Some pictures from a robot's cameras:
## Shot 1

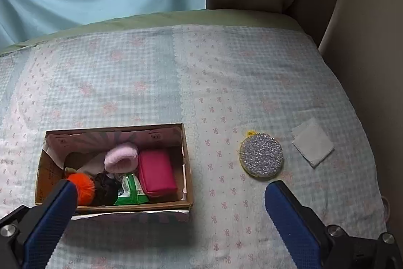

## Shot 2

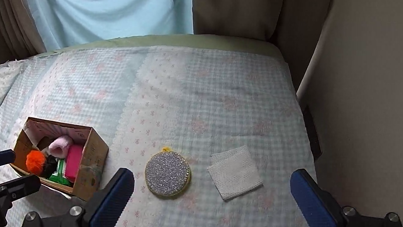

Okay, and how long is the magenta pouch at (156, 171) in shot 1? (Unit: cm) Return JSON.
{"result_cm": 10.2}
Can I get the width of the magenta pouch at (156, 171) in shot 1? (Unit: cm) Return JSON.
{"result_cm": 7.3}
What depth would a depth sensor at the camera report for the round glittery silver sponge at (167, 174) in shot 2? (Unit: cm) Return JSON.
{"result_cm": 39.6}
